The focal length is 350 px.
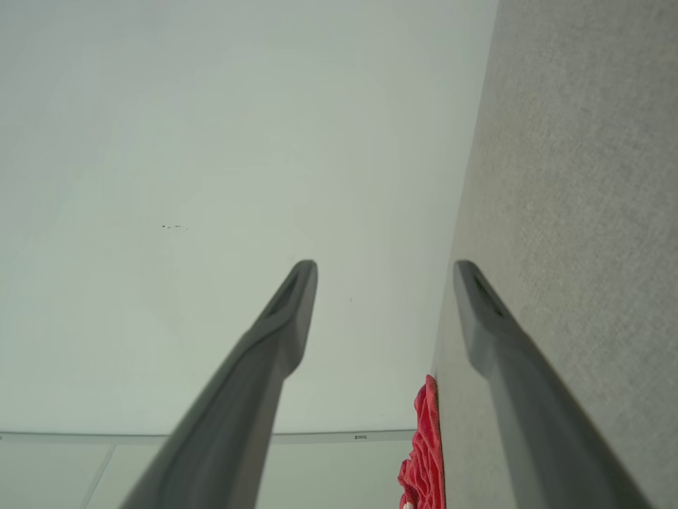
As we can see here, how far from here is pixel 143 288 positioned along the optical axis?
2.752 ft

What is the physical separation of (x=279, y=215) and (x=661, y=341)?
63.0cm

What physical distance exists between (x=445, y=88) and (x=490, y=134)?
0.262 m

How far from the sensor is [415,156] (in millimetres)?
593

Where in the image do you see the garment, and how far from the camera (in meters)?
(421,453), 0.547 meters

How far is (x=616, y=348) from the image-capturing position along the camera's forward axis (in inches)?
5.90

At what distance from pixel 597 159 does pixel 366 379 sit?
3.093ft

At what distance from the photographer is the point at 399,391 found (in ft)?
3.389

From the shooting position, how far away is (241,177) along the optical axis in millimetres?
649

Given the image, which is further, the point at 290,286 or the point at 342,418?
the point at 342,418

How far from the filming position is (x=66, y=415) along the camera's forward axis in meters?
1.208

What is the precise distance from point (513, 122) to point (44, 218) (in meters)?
0.868

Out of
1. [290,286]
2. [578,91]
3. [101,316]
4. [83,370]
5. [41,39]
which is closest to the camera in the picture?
[290,286]

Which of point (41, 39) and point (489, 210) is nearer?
point (489, 210)

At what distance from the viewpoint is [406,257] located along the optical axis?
0.727 metres

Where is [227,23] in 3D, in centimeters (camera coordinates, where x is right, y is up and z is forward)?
(-15.9, 33.0, 50.2)

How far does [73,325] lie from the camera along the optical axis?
3.049 ft

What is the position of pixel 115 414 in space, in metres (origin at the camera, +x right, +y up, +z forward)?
(-0.723, -0.520, 1.188)
